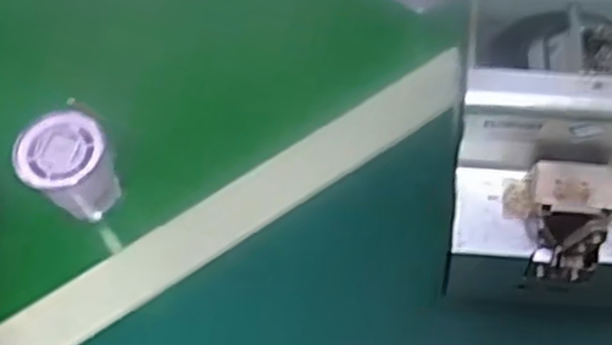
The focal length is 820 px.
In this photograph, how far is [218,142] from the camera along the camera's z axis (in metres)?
0.98

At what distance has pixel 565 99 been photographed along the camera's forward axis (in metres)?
0.42

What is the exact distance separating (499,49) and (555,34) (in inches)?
1.30

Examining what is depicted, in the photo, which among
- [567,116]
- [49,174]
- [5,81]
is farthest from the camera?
[5,81]

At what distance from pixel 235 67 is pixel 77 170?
467 millimetres

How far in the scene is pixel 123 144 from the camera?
3.239ft

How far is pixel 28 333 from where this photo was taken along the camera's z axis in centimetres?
54.9

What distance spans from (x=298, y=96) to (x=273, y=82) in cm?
3.3

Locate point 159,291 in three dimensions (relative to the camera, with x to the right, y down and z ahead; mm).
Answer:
(-100, 82, 567)

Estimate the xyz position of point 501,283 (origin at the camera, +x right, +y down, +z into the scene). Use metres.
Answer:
(0.124, 0.070, 0.503)

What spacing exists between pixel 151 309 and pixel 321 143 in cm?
16.5

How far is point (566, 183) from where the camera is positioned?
1.442 ft

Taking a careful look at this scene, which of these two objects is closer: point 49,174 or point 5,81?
point 49,174

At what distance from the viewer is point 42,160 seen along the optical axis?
0.55 meters

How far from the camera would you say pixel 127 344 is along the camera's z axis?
560 millimetres

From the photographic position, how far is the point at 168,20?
98.2 cm

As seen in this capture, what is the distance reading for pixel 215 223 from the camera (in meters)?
0.58

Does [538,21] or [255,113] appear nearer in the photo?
[538,21]

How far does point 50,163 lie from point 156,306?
116 millimetres

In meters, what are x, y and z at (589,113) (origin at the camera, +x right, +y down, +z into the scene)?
(0.148, -0.031, 0.419)

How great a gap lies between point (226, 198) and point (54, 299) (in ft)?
0.43

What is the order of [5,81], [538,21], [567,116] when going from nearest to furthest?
[567,116] < [538,21] < [5,81]
